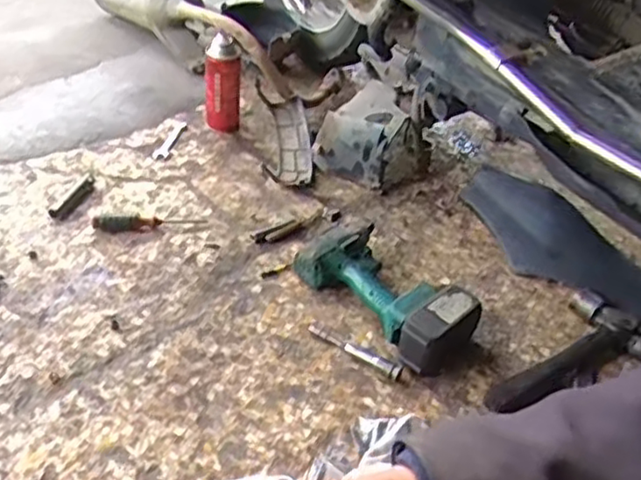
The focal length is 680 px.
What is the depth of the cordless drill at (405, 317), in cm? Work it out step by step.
Endpoints: (321, 235), (461, 349)
True size ≈ 24.5 cm
Size in the image = √((461 - 321)² + (349 - 235)²) = 181 px
Distance from the camera = focal length × true size / size in the image = 680 × 24.5 / 181 = 92.0 cm
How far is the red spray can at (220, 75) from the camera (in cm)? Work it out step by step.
Endpoints: (222, 31), (222, 132)
True size ≈ 17.3 cm
Size in the image = 132 - 31 = 101 px
Distance from the camera = focal length × true size / size in the image = 680 × 17.3 / 101 = 116.5 cm
